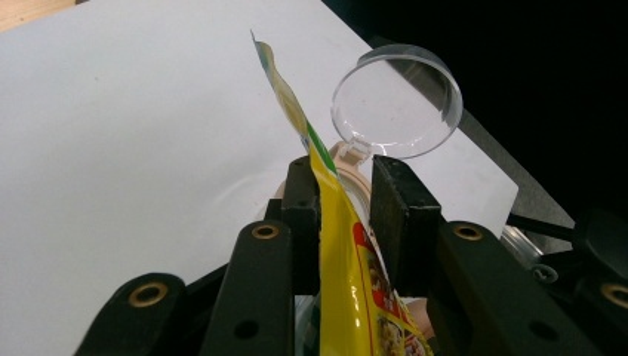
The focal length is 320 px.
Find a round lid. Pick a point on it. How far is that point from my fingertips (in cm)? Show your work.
Where the fingertips would meet: pixel (343, 196), depth ~ 11.2 cm
Round lid: pixel (397, 97), depth ~ 20.5 cm
Ahead = object depth - fingertip depth = 20.5 - 11.2 = 9.3 cm
Right of the fingertips ~ 4.4 cm
Down from the fingertips ~ -5.8 cm
Straight-line distance = sqrt(ahead**2 + right**2 + down**2) = sqrt(9.3**2 + 4.4**2 + (-5.8)**2) = 11.8 cm
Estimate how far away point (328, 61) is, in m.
0.404
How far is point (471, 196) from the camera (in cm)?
40.8
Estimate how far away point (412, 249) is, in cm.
8.1
